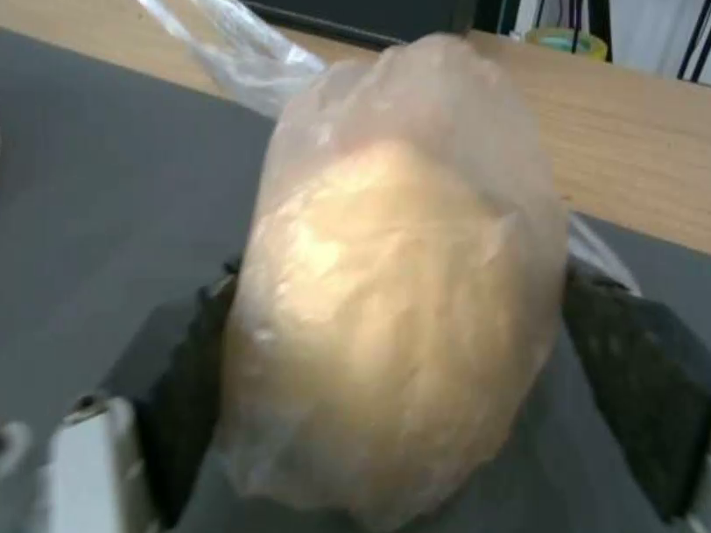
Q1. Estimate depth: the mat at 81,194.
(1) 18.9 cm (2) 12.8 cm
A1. 1

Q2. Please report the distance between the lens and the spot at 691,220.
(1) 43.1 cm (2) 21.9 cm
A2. 2

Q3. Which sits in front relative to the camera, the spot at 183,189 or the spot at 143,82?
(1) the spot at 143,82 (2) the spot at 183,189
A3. 2

